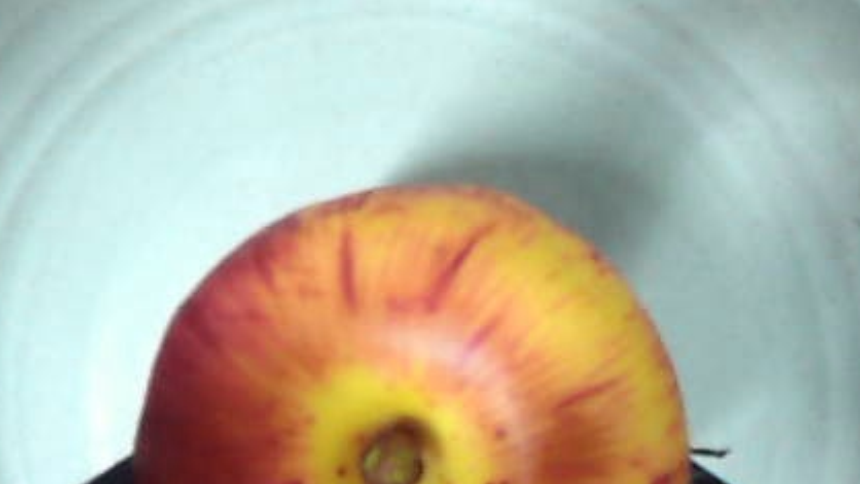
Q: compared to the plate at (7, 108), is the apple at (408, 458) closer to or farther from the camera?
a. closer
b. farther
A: a
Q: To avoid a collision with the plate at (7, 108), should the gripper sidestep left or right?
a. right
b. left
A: a
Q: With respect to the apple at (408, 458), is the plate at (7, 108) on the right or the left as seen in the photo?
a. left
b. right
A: a
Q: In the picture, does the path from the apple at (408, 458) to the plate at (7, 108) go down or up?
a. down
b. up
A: b
